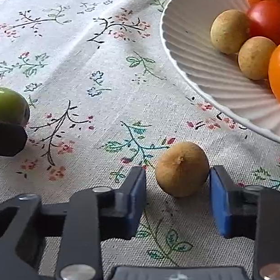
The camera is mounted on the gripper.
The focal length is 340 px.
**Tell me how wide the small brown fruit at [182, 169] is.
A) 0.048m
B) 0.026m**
B

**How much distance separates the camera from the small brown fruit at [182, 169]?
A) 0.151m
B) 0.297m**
A

